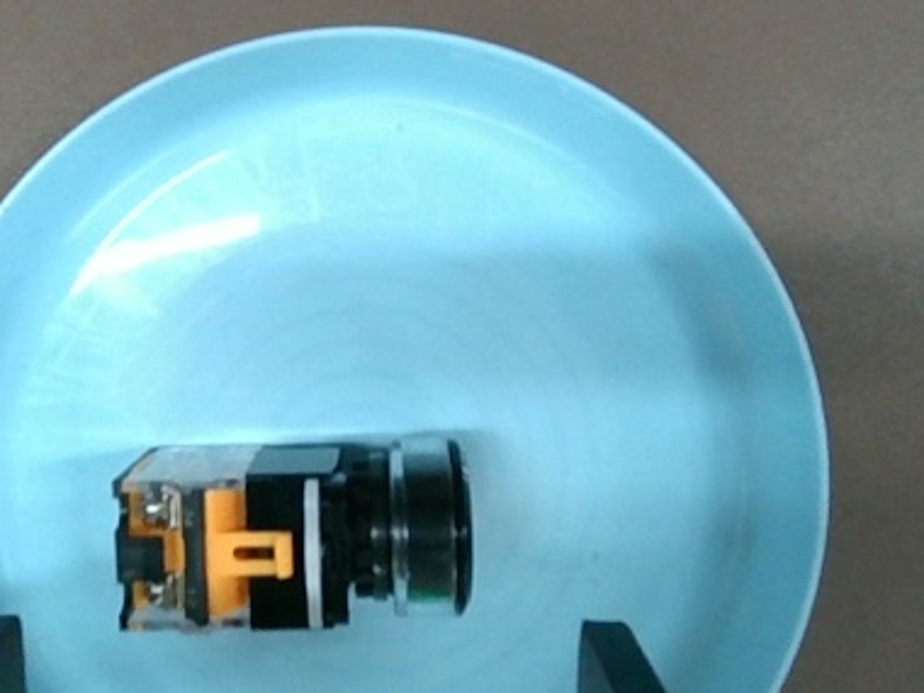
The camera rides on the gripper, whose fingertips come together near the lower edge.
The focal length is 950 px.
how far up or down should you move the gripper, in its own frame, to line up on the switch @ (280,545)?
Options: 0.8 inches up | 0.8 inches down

0.8 inches up

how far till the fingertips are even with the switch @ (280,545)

0.3 inches

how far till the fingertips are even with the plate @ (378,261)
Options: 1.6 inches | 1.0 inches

1.6 inches

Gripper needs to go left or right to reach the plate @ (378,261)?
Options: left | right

right

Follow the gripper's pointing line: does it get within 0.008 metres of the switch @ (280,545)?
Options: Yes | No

No

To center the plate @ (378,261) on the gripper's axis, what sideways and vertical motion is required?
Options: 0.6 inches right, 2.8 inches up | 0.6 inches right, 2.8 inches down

0.6 inches right, 2.8 inches up

